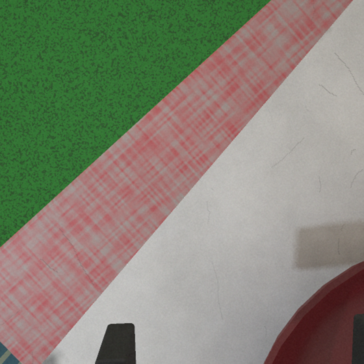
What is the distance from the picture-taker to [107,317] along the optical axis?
188 millimetres

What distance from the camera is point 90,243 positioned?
187mm

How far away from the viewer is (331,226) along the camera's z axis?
0.617ft

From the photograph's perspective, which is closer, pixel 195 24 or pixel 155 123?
pixel 155 123

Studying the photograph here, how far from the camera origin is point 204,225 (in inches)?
7.34

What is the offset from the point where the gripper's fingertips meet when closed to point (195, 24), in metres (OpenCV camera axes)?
(0.017, -0.516, 0.853)

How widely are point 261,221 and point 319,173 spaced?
43 millimetres

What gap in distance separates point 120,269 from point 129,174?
54mm

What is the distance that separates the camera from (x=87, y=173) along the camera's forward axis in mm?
185

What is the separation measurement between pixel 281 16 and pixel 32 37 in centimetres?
97.5

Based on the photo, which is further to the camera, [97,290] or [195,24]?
[195,24]

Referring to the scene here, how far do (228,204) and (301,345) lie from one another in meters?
0.086

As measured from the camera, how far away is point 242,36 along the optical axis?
0.600 ft

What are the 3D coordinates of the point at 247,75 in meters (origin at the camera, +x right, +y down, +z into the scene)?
(0.037, -0.060, 0.184)

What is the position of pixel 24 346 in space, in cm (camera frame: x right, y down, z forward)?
(-9.1, 9.5, 19.0)

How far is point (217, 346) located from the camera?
0.190 metres

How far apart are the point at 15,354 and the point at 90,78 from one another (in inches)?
35.17

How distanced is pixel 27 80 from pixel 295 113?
97.1 cm

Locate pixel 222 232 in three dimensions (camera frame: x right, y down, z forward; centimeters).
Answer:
(2.3, 2.9, 18.7)

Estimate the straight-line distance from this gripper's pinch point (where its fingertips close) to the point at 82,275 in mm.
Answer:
109

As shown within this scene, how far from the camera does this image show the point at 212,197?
0.186 m

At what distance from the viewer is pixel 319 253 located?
0.619ft
